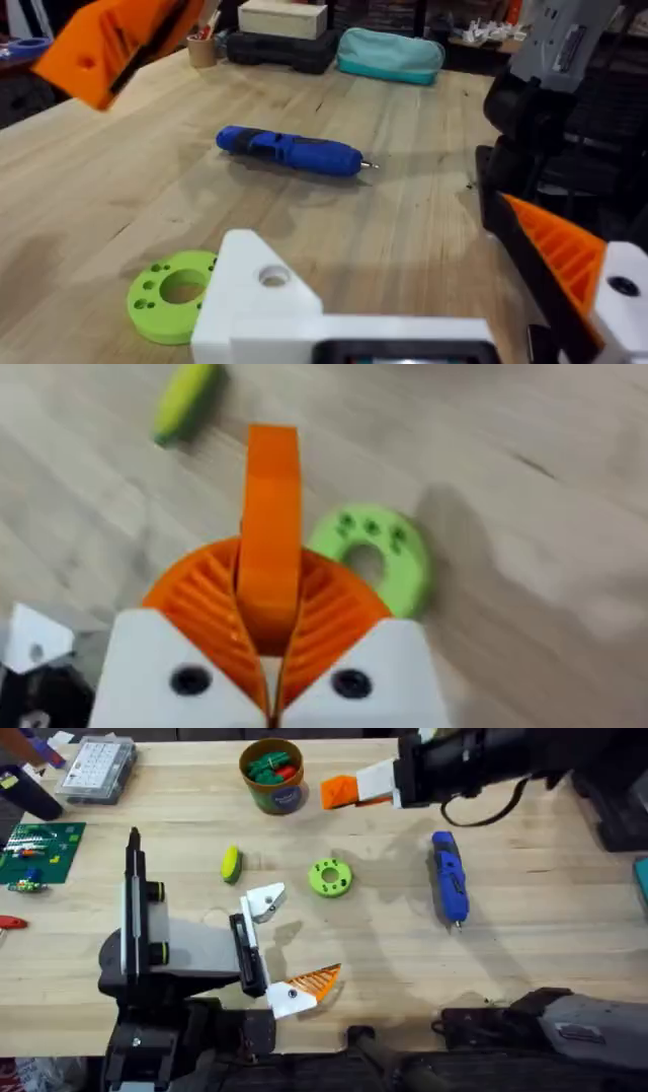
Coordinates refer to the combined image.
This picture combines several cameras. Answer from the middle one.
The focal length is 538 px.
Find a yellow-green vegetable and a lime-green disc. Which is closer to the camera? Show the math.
Yellow-green vegetable: pixel (185, 394), depth ≈ 46.1 cm
Lime-green disc: pixel (375, 550), depth ≈ 39.3 cm
Depths: 39.3 < 46.1
Answer: lime-green disc
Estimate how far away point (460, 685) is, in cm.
35.7
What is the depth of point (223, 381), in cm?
47.9
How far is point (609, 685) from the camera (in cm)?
31.3
